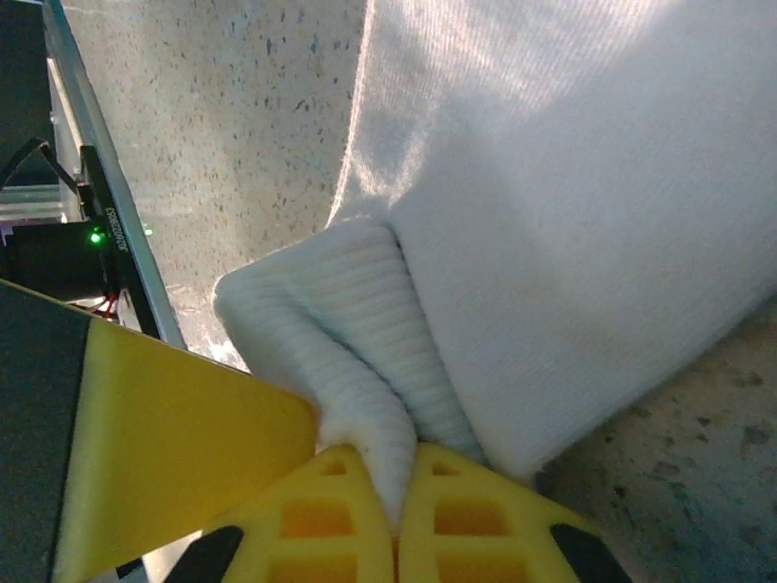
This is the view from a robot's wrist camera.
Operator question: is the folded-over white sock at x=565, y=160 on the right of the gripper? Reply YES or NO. YES.
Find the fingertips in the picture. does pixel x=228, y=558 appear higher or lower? Lower.
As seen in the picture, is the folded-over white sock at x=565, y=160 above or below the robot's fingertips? Above.
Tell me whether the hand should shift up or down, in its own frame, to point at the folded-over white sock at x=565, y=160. Up.
